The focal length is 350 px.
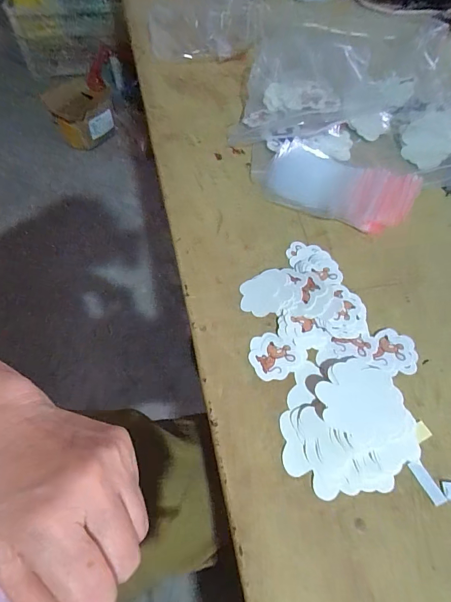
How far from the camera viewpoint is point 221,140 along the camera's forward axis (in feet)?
1.463

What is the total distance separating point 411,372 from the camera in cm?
28.6

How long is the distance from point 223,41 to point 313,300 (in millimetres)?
452

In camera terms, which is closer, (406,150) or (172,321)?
(406,150)

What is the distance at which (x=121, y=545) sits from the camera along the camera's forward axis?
17.9 centimetres

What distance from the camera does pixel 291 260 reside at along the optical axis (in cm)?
34.1

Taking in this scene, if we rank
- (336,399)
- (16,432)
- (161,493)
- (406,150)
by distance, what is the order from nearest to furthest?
(16,432), (336,399), (161,493), (406,150)

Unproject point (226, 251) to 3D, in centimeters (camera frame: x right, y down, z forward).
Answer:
(0.1, -4.9, 34.8)

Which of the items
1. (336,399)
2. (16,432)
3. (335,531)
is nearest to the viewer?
(16,432)

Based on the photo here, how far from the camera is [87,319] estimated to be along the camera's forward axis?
117.6 centimetres

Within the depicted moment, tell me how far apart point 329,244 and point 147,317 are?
900mm

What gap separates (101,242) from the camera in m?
1.362

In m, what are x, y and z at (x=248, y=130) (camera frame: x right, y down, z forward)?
(0.029, -0.216, 0.448)

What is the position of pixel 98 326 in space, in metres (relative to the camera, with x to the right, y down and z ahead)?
(-0.422, 0.085, 1.172)

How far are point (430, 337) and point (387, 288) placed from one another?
55 millimetres

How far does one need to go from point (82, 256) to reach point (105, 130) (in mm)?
626

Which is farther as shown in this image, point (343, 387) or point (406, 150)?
point (406, 150)

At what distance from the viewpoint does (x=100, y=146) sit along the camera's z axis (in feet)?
4.958

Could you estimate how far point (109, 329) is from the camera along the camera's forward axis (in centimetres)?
116.8

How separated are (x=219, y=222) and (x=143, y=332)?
85.8 cm

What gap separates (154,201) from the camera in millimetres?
1424

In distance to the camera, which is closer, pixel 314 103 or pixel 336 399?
pixel 336 399

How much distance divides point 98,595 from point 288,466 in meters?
0.134
